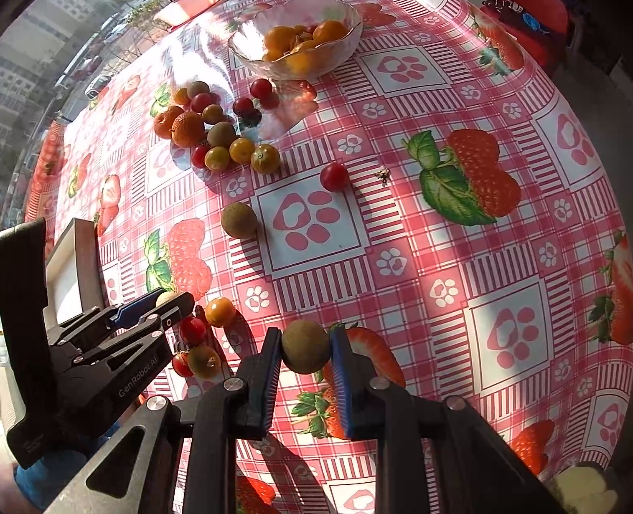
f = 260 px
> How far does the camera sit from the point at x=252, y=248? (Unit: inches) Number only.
7.3
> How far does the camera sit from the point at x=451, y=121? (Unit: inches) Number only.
6.4
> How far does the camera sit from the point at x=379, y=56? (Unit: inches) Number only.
7.3
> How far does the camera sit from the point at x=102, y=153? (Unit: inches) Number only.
10.8
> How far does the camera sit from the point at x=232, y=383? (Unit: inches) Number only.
2.9
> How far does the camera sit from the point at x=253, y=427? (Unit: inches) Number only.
2.3
